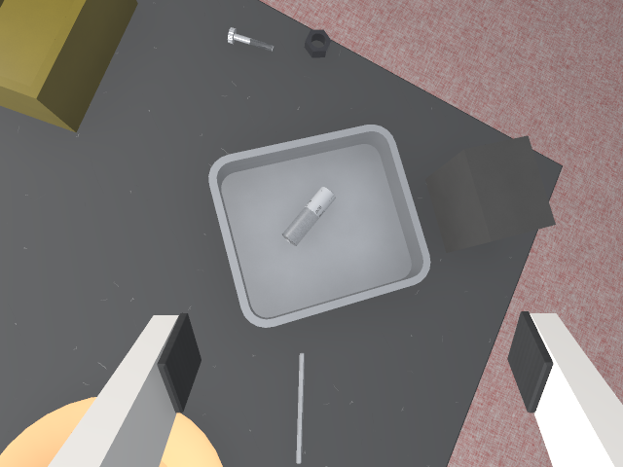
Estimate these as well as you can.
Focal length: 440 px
Relative to pixel (484,176), how far back does the nut seen at (317,37) sit? Answer in cm.
Answer: 8.3cm
Relative to the bolt seen at (246,40), how far back does pixel (590,343) sit? Answer in cm.
Answer: 85.8cm
Relative to pixel (551,222), how far back does the battery seen at (309,216) sit? Answer in cm.
Answer: 4.7cm
Relative to pixel (484,175), how far back does the bin seen at (22,50) sit? Answer in cm.
Answer: 6.1cm
